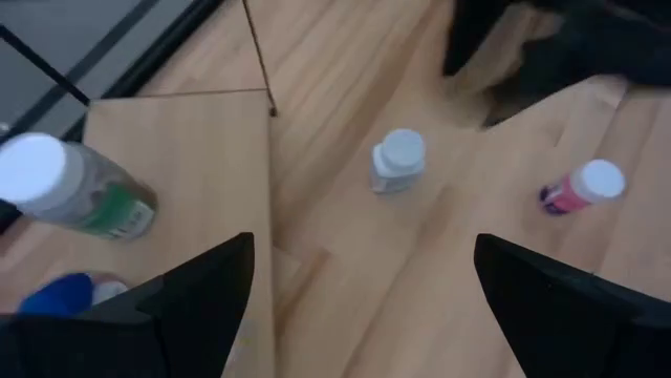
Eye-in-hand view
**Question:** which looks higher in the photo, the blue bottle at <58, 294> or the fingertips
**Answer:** the fingertips

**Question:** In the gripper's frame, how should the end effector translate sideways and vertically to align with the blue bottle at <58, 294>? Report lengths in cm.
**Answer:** 19.9 left, 8.7 down

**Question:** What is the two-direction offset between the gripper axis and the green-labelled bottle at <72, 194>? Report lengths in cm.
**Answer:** 19.1 left, 2.5 down

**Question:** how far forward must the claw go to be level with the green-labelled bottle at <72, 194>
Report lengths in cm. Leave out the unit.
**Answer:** 11.7

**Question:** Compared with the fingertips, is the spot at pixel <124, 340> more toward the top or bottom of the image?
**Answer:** bottom

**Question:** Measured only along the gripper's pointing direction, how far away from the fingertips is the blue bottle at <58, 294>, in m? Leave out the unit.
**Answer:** 0.092

